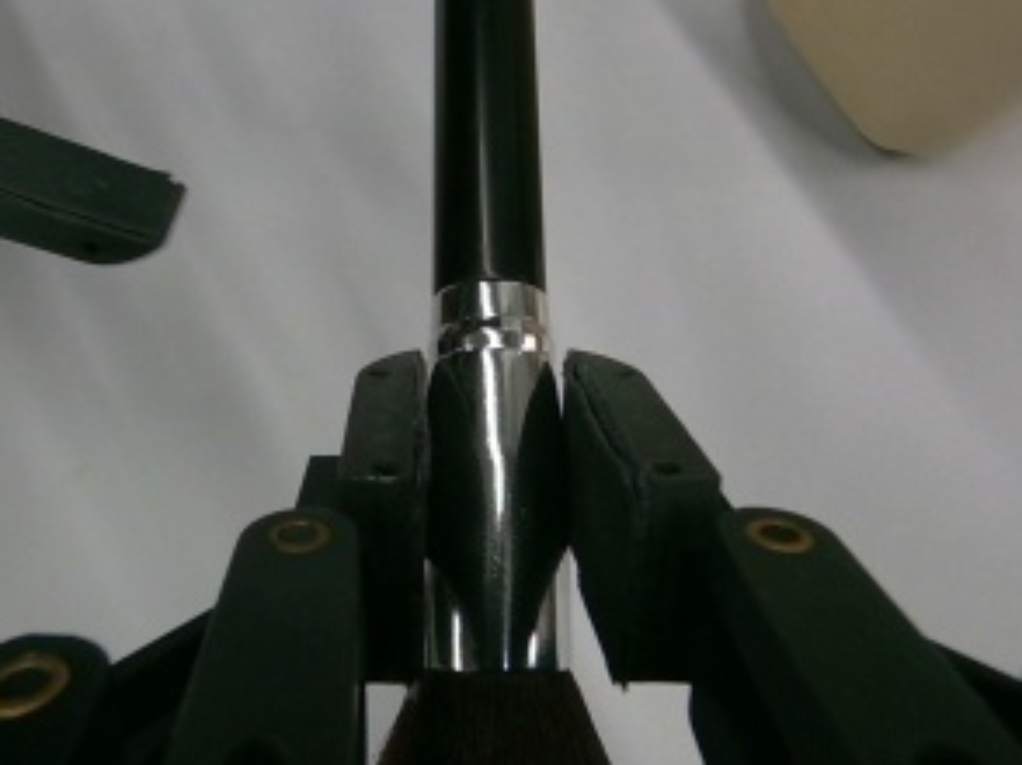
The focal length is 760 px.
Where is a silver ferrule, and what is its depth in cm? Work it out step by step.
Pixel: (495, 498)
Edge pixels: (497, 283), (497, 669)
Size in pixels = 669 - 283 = 386 px
True size ≈ 4.1 cm
Distance from the camera = focal length * true size / size in pixels = 760 * 4.1 / 386 = 8.1 cm
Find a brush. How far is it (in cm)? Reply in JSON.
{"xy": [495, 725], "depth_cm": 7.1}
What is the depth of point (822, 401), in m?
0.194
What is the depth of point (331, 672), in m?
0.052
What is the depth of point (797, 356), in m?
0.197
